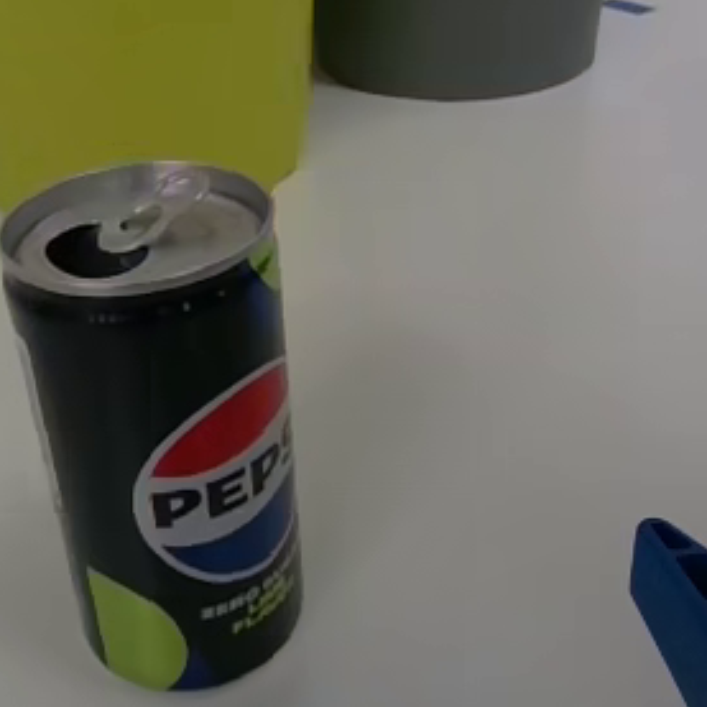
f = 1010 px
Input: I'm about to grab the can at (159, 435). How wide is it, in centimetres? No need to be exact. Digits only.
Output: 5
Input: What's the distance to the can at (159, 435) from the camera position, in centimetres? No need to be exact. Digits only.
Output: 18
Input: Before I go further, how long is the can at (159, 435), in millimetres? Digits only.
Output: 113
